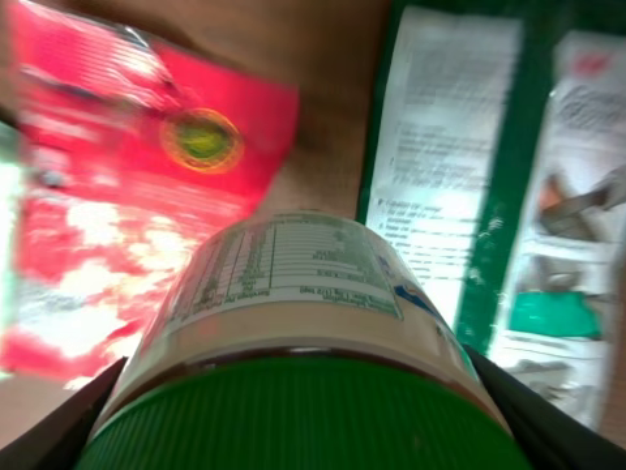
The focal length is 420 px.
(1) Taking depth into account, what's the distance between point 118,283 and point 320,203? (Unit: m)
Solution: 0.094 metres
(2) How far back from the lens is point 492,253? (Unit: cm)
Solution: 19.4 centimetres
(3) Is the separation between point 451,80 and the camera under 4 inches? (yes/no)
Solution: no
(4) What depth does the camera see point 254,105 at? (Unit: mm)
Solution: 173 millimetres
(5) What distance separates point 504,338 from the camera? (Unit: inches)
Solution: 8.0 inches
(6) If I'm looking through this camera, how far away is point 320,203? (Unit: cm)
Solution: 19.6 centimetres
